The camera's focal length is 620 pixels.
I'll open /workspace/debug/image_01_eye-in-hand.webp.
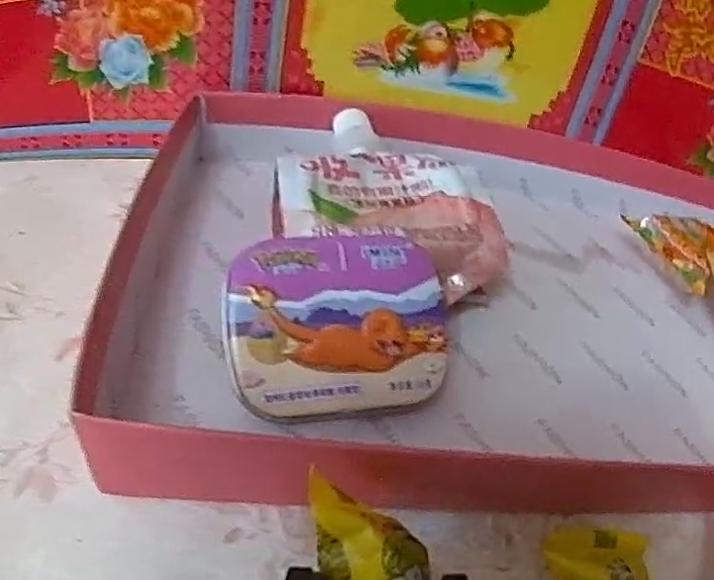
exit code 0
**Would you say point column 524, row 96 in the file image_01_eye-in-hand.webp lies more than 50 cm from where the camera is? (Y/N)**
N

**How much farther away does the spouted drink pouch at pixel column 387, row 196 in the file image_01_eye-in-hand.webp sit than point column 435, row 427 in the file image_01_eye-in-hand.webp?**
approx. 3.1 cm

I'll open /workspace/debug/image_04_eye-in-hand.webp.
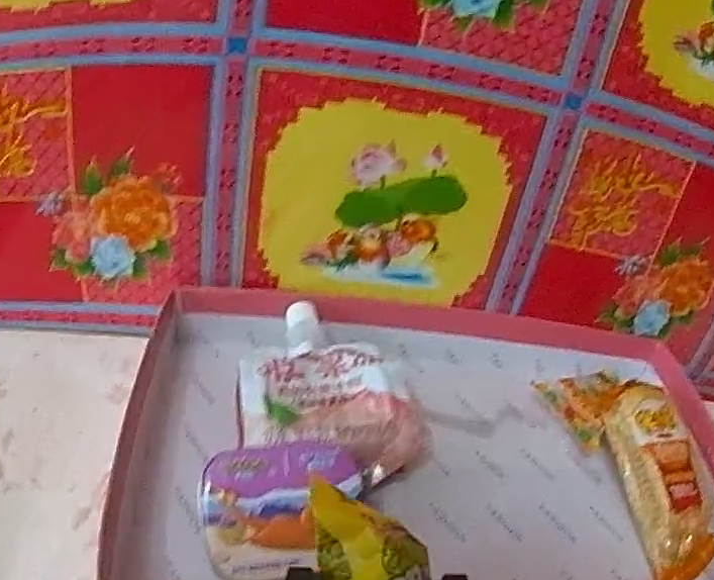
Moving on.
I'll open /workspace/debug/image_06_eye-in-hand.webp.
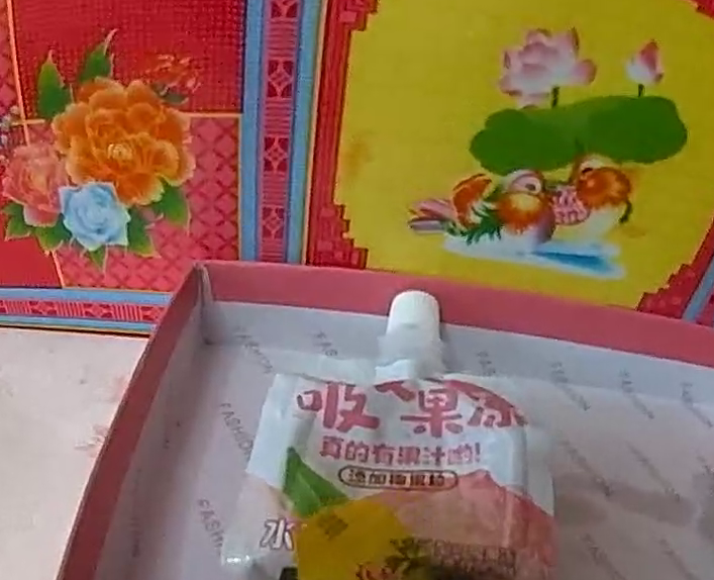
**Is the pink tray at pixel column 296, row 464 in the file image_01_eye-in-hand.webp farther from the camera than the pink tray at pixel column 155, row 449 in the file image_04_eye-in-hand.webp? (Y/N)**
N

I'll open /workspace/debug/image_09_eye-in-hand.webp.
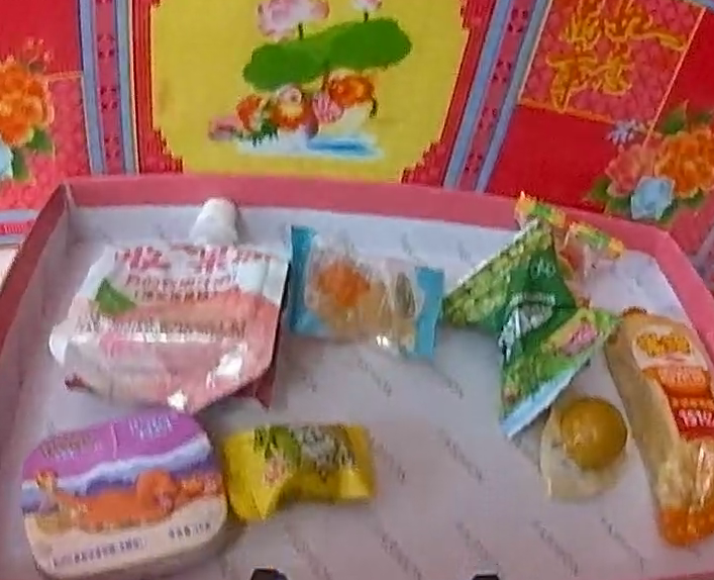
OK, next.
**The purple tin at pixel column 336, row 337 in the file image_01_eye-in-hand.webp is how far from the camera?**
approx. 15.7 cm

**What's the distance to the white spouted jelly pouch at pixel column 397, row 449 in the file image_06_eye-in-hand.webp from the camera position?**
approx. 13.5 cm

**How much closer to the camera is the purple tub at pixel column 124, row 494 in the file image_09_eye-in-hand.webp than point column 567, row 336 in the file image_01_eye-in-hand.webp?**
5.5 cm

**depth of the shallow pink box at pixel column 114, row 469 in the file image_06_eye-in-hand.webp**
approx. 12.8 cm

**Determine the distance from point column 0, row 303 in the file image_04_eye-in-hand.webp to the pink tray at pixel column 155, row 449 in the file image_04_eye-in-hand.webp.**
approx. 13.7 cm

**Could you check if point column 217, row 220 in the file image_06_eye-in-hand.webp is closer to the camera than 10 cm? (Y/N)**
N

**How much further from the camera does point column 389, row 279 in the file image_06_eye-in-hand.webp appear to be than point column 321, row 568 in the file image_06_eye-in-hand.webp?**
approx. 8.4 cm

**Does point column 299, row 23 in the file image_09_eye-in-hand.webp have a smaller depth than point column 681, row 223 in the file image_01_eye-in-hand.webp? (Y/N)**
Y

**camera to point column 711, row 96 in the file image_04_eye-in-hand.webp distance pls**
approx. 25.5 cm

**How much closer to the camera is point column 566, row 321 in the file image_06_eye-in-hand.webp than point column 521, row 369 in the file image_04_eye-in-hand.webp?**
14.2 cm

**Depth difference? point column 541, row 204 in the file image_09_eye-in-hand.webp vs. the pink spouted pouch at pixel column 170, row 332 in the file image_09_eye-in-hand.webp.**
approx. 8.8 cm

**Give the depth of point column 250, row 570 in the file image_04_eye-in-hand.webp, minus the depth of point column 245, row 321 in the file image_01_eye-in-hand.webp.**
3.8 cm

